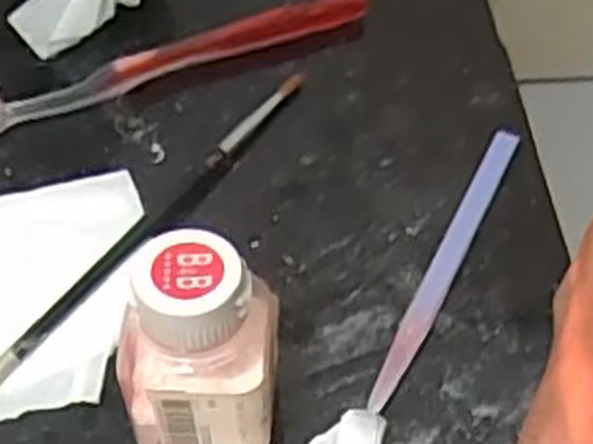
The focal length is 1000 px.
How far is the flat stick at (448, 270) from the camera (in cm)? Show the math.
Endpoints: (512, 133), (371, 413)
True span ≈ 11.2 cm
Span in pixels = sqrt((512 - 371)^2 + (413 - 133)^2) = 313 px
Depth = focal length * true span / span in pixels = 1000 * 11.2 / 313 = 35.8 cm
